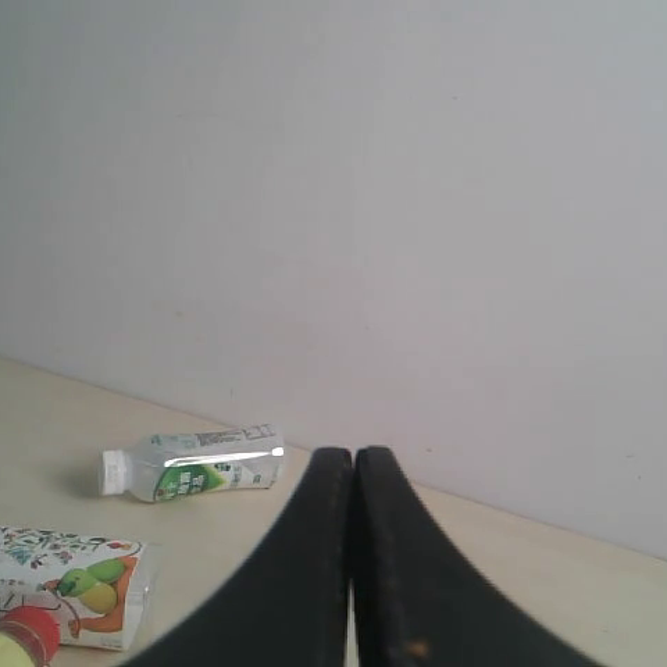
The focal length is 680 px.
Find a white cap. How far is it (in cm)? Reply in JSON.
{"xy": [116, 462], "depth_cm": 63.3}
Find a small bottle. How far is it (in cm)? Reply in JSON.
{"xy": [167, 466], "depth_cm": 63.8}
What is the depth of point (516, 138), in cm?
64.3
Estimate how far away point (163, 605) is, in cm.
53.2
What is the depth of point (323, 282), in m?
0.744
